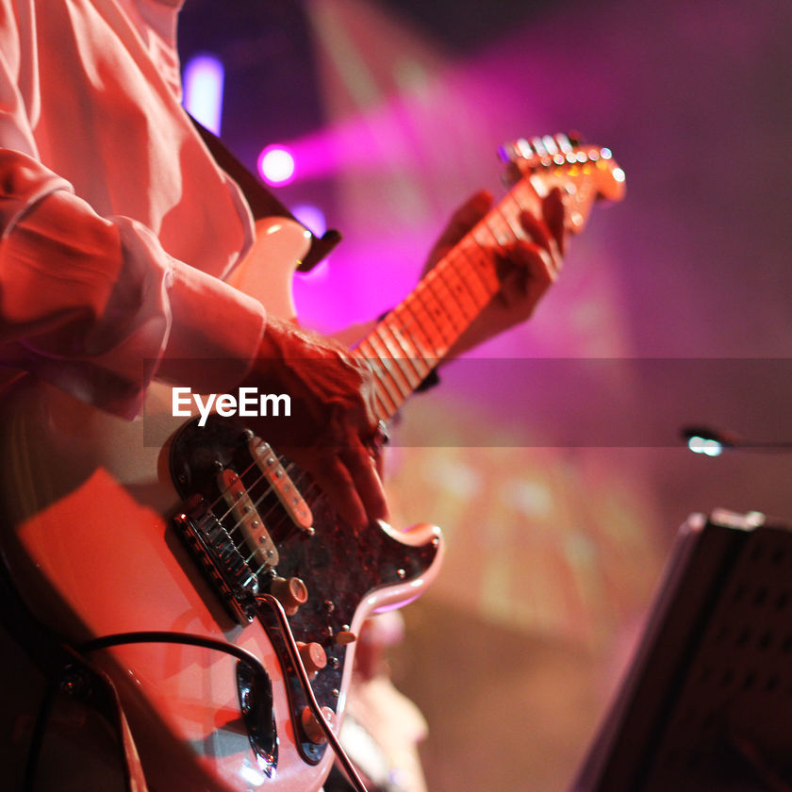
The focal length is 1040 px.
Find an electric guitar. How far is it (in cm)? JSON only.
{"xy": [238, 528], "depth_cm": 76.6}
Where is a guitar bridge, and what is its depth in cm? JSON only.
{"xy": [219, 559], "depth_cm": 73.7}
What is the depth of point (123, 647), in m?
0.648
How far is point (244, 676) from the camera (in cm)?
71.2
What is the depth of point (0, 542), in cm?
64.9
